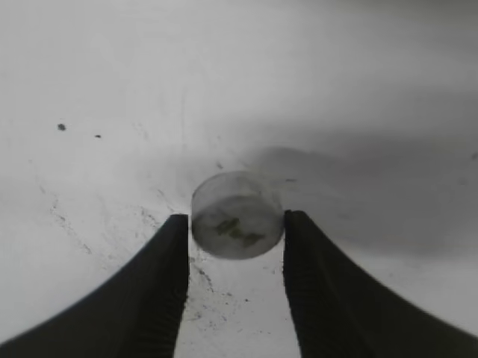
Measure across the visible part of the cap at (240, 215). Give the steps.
Real size ≈ 2.9 cm
Edges: (191, 215), (283, 215)
Apparent size = 283 − 191 = 92 px
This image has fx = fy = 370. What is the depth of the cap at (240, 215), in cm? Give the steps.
Depth = focal length × real size / apparent size = 370 × 2.9 / 92 = 11.7 cm
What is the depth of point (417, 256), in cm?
14.5
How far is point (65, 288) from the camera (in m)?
0.180
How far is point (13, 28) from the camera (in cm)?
11.8
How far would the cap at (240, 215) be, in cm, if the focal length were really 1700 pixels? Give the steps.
Depth = focal length × real size / apparent size = 1700 × 2.9 / 92 = 53.6 cm
